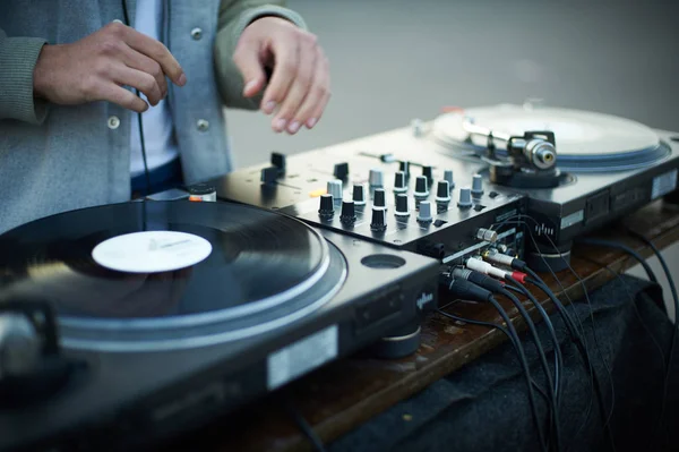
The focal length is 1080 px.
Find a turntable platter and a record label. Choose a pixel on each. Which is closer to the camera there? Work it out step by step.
Turntable platter: pixel (567, 129), depth ~ 144.9 cm
Record label: pixel (152, 252), depth ~ 94.2 cm
Compare the depths: 94.2 < 144.9
Closer to the camera: record label
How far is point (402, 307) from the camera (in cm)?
93.7
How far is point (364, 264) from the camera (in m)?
0.963
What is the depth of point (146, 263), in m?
0.919
